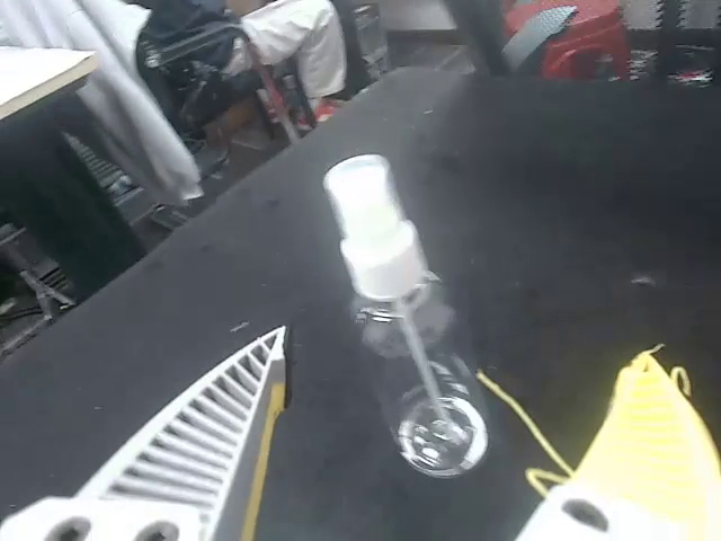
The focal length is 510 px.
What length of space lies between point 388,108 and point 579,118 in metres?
0.211

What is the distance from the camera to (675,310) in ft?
0.843

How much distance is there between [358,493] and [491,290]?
14.1cm

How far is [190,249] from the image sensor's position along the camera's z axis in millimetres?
454

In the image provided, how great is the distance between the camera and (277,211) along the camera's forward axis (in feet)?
1.514

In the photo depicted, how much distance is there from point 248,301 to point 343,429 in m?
0.140

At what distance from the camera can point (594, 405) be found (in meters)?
0.232

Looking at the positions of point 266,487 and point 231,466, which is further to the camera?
point 266,487

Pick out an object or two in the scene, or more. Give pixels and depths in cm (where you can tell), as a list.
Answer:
- worktop (563,203): 34.9 cm
- capped bottle (389,265)

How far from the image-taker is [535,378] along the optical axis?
0.252 m

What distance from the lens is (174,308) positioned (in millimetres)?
392

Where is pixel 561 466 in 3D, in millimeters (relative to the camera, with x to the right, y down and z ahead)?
(90, 85, 216)

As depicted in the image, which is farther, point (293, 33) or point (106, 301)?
point (293, 33)

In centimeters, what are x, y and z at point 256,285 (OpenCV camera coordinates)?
(-6.8, 1.6, 38.2)

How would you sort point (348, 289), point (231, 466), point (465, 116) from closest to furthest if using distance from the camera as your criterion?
point (231, 466), point (348, 289), point (465, 116)

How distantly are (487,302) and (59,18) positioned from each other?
1339mm

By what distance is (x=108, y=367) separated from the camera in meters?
0.359

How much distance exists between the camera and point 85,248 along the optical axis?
1.335 metres
